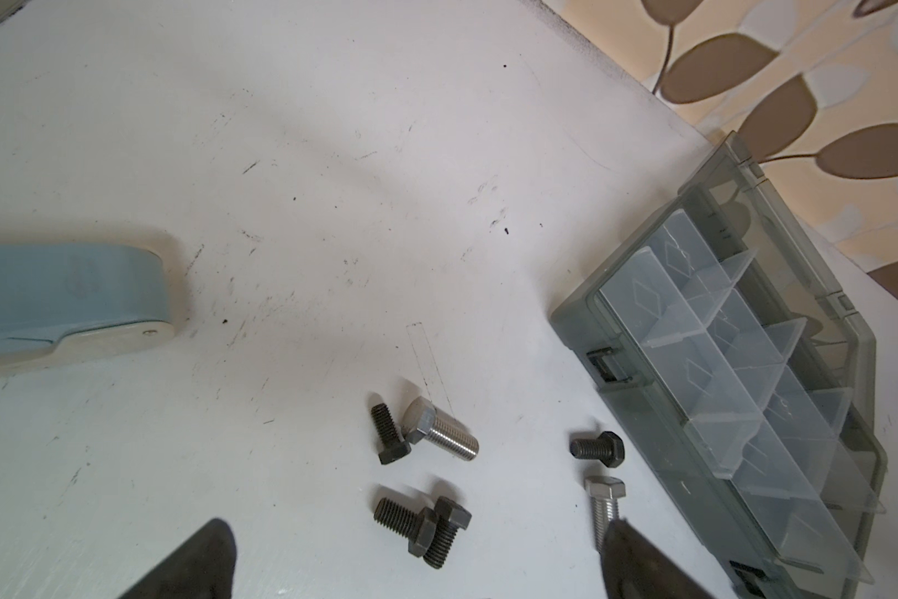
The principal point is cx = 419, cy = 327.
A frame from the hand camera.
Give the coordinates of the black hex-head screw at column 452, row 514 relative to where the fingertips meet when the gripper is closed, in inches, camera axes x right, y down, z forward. (0.8, 1.9, 4.8)
